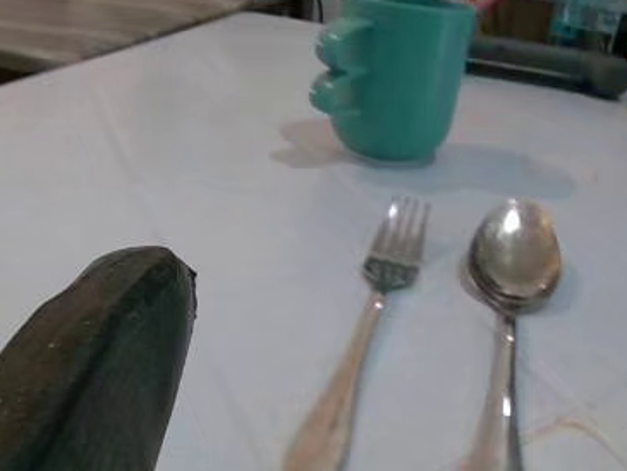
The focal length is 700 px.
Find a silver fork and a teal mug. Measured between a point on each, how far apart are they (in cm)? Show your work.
Silver fork: pixel (322, 444), depth ≈ 20.4 cm
Teal mug: pixel (394, 52), depth ≈ 37.2 cm
Gap across the image ≈ 16.3 cm
Depth gap = 37.2 − 20.4 = 16.8 cm
Distance = √(gap across the image² + depth gap²) = √(16.3² + 16.8²) = 23.4 cm
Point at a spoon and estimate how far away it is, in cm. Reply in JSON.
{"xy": [512, 263], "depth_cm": 28.7}
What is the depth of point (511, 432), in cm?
21.7
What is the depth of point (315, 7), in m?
1.100
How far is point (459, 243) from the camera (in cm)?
33.1
